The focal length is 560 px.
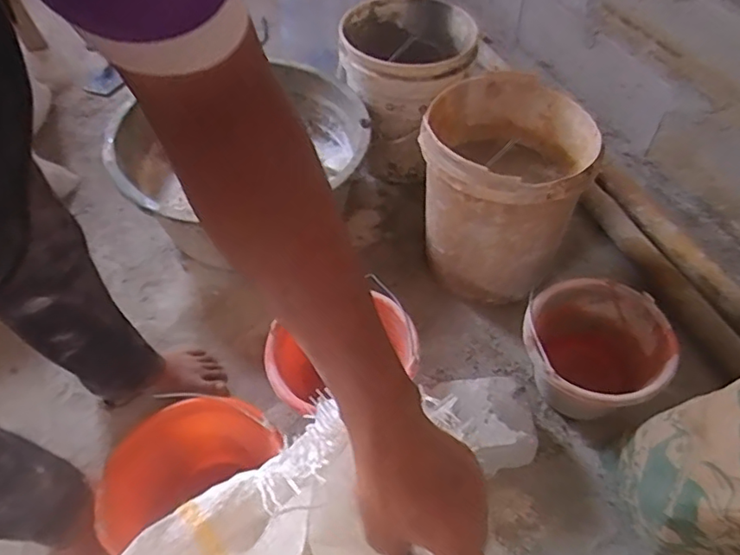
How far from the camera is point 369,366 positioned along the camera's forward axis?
34.4 cm

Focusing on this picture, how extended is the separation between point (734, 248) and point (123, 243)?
123.4 centimetres

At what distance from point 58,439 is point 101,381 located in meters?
0.16

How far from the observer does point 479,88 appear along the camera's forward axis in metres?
1.01

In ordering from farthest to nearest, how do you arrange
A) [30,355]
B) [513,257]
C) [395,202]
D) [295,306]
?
[395,202]
[30,355]
[513,257]
[295,306]

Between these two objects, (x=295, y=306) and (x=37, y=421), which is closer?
(x=295, y=306)

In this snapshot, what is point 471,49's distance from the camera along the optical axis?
1148 mm

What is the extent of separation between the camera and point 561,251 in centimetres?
107.9

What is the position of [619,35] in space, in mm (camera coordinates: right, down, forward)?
(525, -508, 1146)

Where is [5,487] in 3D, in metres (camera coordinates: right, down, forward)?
(-0.432, 0.250, 0.688)

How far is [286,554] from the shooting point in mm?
515

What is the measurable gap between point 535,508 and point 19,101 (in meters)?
0.82

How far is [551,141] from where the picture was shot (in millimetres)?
1011

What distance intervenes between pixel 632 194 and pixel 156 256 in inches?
39.02

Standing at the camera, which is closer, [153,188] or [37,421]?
[37,421]

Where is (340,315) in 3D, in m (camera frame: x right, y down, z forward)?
(-0.018, 0.023, 0.346)

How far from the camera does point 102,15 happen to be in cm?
25.9

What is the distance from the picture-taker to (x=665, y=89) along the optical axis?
106.3 cm

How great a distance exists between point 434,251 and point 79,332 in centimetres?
60.1

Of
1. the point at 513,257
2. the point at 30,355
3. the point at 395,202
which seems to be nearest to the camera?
the point at 513,257

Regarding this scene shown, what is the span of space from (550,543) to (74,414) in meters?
0.80

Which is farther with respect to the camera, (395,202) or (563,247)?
(395,202)

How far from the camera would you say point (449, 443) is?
1.261 feet
